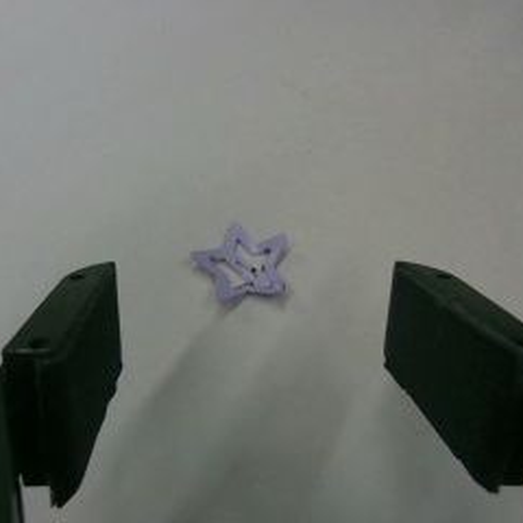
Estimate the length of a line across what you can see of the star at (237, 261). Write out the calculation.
Physical size ≈ 2.5 cm
Opposite edges: (202, 266), (282, 256)
Size in the image = sqrt((282 - 202)^2 + (266 - 256)^2) = 81 px
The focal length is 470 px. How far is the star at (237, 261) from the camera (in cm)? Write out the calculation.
Distance from the camera = focal length * physical size / size in the image = 470 * 2.5 / 81 = 14.5 cm
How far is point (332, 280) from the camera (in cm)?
14.1
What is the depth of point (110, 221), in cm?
15.9
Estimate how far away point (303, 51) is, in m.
0.201
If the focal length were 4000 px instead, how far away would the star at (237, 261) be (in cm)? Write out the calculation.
Distance from the camera = focal length * physical size / size in the image = 4000 * 2.5 / 81 = 123.5 cm
